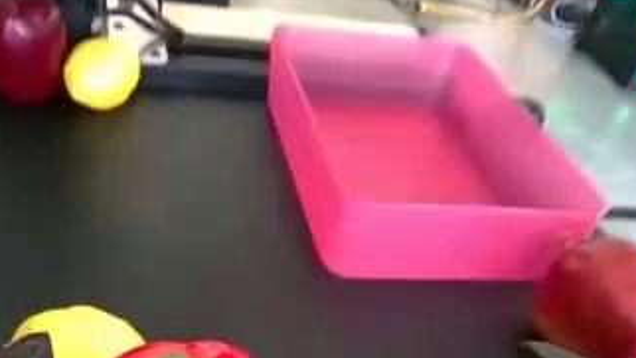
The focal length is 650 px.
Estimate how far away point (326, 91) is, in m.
0.598
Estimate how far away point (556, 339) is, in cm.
38.6
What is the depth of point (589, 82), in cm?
306.1
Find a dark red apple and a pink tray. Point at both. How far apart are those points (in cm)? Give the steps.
Dark red apple: at (18, 34), depth ≈ 46.6 cm
Pink tray: at (388, 143), depth ≈ 56.1 cm
Gap across the image ≈ 29.4 cm
Depth gap = 56.1 - 46.6 = 9.5 cm
Total distance = √(gap across the image² + depth gap²) = √(29.4² + 9.5²) = 30.9 cm
